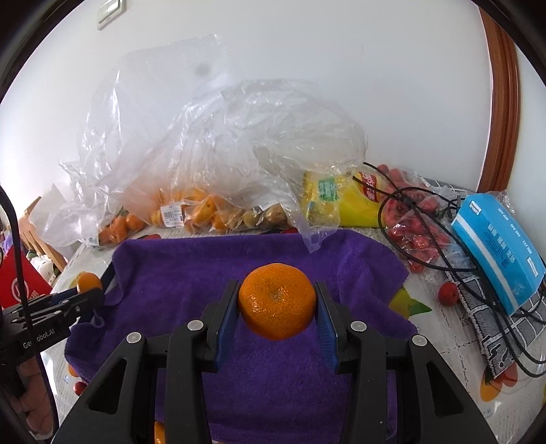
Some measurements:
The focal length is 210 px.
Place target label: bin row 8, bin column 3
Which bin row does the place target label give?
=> The label gives bin row 8.
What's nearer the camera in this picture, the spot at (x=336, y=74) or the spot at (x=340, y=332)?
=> spot at (x=340, y=332)
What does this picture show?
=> A black two-jaw gripper is in front of a round orange fruit above a purple cloth, with clear plastic bags of produce behind it.
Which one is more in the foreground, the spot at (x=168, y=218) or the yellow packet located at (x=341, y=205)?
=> yellow packet located at (x=341, y=205)
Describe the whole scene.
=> A purple cloth is spread over a light patterned surface, with a round orange fruit between the tips of a black gripper. Behind the cloth are clear plastic bags holding orange and brown items, along with a yellow packet. On the right there are black cables, a bag of round red items and a blue box, all in front of a pale wall.
